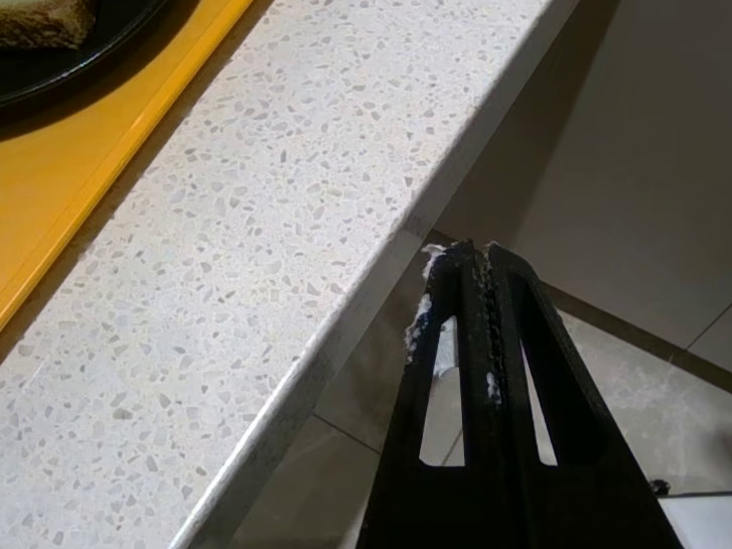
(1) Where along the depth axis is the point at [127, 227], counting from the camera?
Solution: Somewhere near 231 mm.
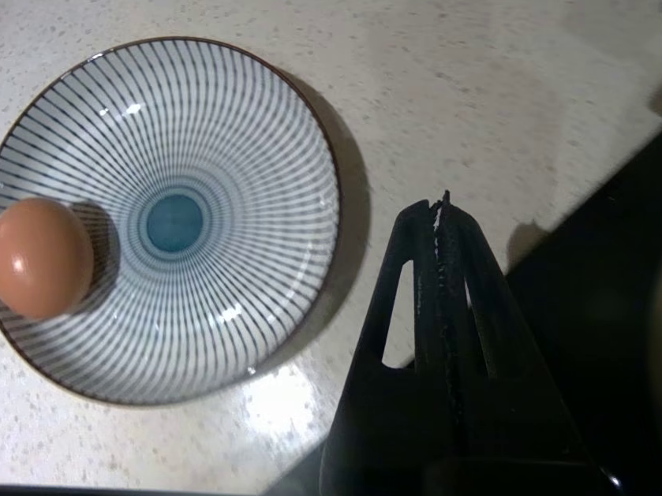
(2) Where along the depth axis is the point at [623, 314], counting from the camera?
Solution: Somewhere near 219 mm.
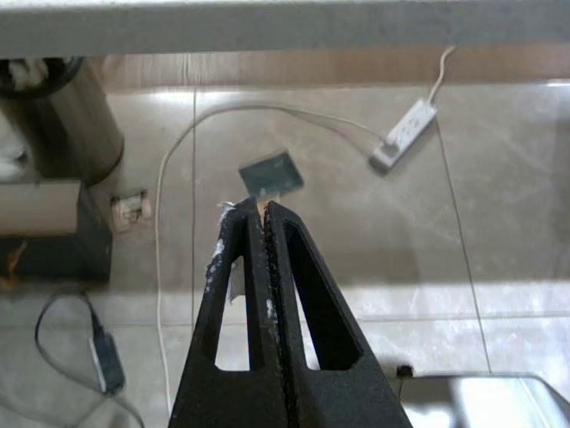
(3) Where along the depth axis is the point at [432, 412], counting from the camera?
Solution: Somewhere near 773 mm.
